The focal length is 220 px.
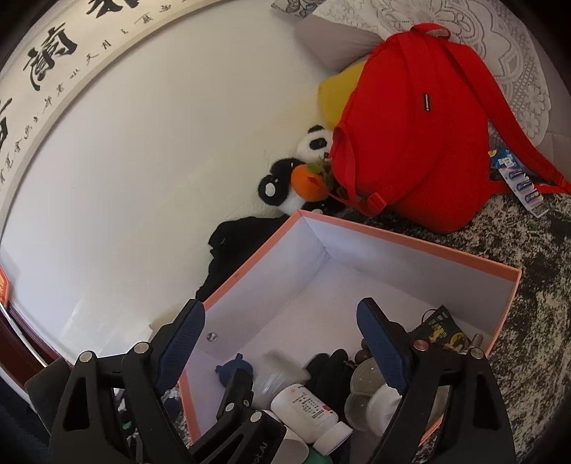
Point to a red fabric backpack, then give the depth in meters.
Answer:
[410, 136], 0.298 meters

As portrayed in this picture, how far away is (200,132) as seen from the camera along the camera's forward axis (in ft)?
1.881

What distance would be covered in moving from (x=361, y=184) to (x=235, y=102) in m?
0.491

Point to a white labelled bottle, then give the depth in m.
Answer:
(307, 410), 0.162 m

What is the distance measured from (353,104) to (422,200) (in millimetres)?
231

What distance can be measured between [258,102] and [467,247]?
691mm

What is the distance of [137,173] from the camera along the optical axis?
53.7 centimetres

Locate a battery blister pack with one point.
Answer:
(521, 185)

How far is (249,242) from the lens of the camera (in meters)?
0.656

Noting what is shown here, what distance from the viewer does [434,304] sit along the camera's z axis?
229 mm

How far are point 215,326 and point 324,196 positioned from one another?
1.244 ft

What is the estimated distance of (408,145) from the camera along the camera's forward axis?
30.3cm

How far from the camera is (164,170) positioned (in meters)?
0.568

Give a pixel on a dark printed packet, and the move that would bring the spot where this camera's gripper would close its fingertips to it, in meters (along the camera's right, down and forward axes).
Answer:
(442,330), offset (0.193, 0.068, 0.067)

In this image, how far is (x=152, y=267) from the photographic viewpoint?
2.064 feet

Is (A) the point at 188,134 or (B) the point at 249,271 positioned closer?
(B) the point at 249,271

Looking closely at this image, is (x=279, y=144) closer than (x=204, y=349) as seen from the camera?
No

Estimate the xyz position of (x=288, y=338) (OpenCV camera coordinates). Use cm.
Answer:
(1.3, 16.2, 35.2)

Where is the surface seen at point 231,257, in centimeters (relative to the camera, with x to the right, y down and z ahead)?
(-15.0, 4.2, 65.9)

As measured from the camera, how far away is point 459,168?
270 millimetres
